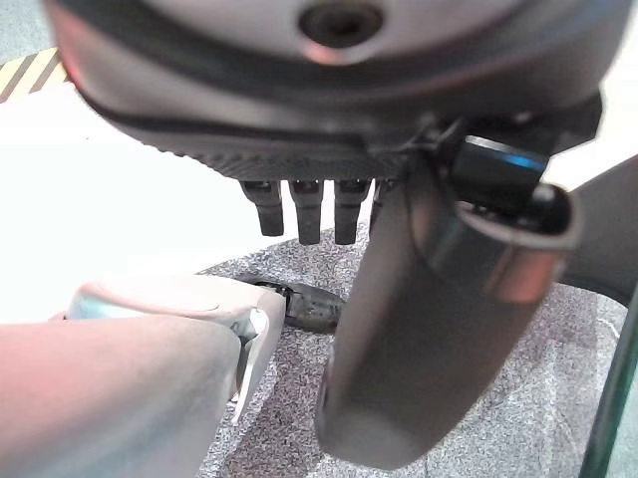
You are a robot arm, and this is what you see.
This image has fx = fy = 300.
1. camera distance: the surface at column 431, row 389 less than the surface at column 64, row 271?
yep
2. Work out how far the surface at column 515, row 260 is from the camera's viewpoint. No need to be exact.
Around 0.05 metres.
3. how far is it the surface at column 59, row 412 to the surface at column 98, row 165
No need to be exact.
It comes to 0.57 metres.
4. Estimate depth: the surface at column 240, row 399. No need to be exact.
The depth is 0.18 metres.
5. Which one is deeper in the image, the surface at column 59, row 412 or the surface at column 98, row 165?
It's the surface at column 98, row 165.
6. Let me know the depth of the surface at column 333, row 166. No need to be exact.
Approximately 0.07 metres.
7. Distance between the surface at column 64, row 271 and the surface at column 333, row 166 please
No need to be exact.
The distance is about 0.58 metres.
8. How far apart are the surface at column 240, row 399 and the surface at column 515, row 260 in real space, point to point? No need to be exact.
Around 0.18 metres, point to point.
